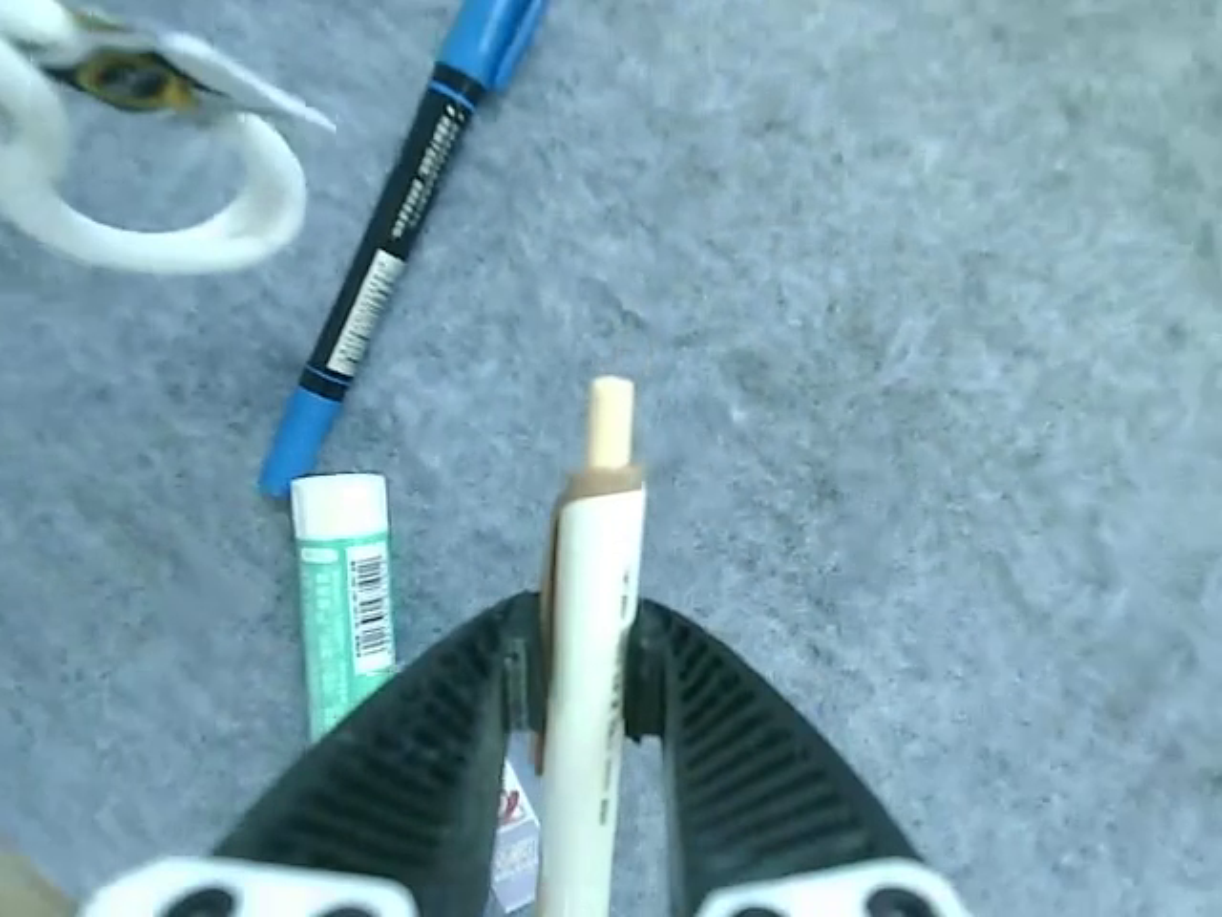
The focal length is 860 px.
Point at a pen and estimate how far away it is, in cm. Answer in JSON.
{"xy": [594, 518], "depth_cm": 11.4}
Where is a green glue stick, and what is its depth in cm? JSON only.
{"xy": [344, 591], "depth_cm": 18.5}
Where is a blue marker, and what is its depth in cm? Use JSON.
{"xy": [390, 230], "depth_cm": 18.4}
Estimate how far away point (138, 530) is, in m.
0.202
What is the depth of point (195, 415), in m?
0.200
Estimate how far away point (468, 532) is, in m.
0.199
